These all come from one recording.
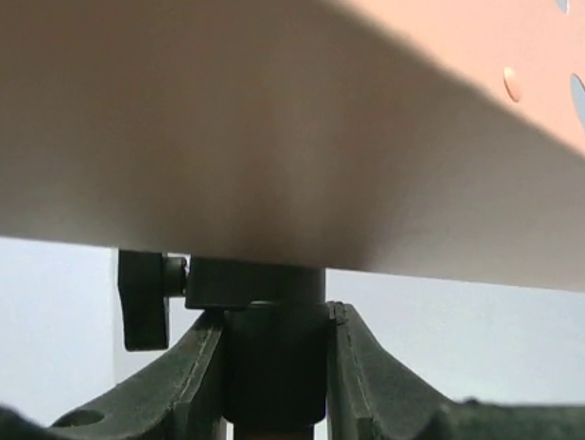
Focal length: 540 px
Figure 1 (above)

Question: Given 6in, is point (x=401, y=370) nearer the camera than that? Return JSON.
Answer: {"answer": true}

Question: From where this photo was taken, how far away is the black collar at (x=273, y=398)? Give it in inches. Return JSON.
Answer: {"answer_in": 4.8}

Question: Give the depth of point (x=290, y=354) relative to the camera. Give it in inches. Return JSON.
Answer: {"answer_in": 4.8}

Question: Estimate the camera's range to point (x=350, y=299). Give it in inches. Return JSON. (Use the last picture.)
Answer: {"answer_in": 23.5}

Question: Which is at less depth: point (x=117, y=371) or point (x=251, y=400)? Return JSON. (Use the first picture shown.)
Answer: {"answer": "point (x=251, y=400)"}

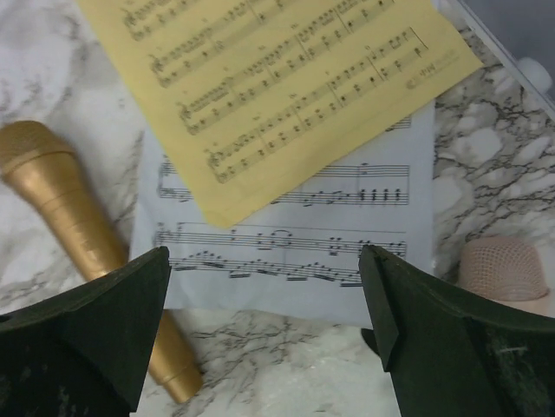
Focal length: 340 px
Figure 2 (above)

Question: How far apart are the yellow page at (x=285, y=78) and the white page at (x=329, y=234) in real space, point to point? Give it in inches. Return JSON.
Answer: {"answer_in": 4.5}

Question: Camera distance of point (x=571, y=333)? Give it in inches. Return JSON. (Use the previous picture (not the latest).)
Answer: {"answer_in": 19.2}

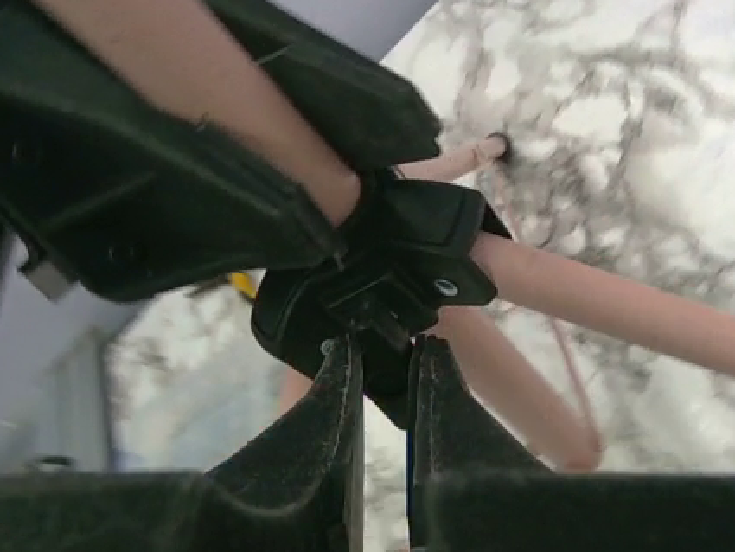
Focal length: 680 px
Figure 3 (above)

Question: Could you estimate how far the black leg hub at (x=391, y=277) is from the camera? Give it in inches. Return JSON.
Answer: {"answer_in": 5.6}

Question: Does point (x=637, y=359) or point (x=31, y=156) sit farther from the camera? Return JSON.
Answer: {"answer": "point (x=637, y=359)"}

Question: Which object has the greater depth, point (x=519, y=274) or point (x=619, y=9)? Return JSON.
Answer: {"answer": "point (x=619, y=9)"}

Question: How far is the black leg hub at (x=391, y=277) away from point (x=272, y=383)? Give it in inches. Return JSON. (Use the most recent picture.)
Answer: {"answer_in": 13.1}

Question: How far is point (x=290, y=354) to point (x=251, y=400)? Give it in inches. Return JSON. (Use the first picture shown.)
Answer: {"answer_in": 0.5}

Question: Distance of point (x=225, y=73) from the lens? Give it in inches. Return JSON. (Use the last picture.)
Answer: {"answer_in": 4.8}

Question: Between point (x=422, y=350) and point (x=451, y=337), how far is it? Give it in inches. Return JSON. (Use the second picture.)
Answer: {"answer_in": 0.7}

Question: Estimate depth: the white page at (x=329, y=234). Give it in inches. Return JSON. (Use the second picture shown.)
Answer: {"answer_in": 9.4}

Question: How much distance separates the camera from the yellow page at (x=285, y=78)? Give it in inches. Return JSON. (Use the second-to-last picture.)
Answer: {"answer_in": 9.5}

